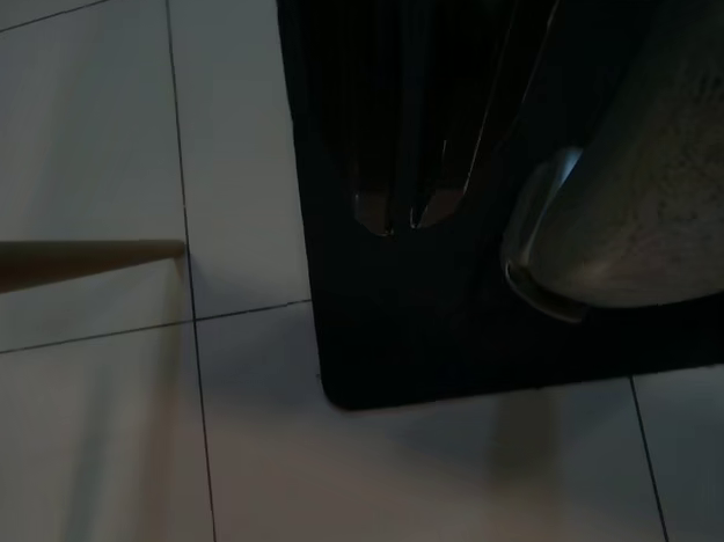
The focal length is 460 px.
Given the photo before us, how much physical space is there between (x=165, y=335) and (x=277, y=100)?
14.30 inches

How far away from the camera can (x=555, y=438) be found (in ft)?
1.743

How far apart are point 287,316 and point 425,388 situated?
0.652ft

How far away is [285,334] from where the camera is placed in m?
0.599

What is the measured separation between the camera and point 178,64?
687mm

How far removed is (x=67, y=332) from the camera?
657 millimetres

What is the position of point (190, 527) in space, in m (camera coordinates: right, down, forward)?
(-0.224, 0.336, 0.589)

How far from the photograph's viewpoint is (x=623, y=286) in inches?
7.36

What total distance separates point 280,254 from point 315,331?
0.114 meters

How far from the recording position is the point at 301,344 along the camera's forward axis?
1.948ft

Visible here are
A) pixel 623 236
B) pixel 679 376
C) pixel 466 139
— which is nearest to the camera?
pixel 466 139

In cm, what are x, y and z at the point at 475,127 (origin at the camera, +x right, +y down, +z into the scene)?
(1.8, -2.2, 7.1)

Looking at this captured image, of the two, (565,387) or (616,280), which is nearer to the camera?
(616,280)

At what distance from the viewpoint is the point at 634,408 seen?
1.713ft

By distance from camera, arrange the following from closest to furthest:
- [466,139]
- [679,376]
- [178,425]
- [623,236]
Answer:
[466,139] < [623,236] < [679,376] < [178,425]

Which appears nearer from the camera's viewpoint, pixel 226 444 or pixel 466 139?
pixel 466 139

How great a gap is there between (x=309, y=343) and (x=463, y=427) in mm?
217

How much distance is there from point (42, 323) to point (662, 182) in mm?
779

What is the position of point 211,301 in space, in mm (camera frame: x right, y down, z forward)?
(-205, 42, 623)

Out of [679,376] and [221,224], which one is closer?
[679,376]

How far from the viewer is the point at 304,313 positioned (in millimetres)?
598

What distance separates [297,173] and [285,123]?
76 millimetres

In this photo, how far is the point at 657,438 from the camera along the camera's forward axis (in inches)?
20.29
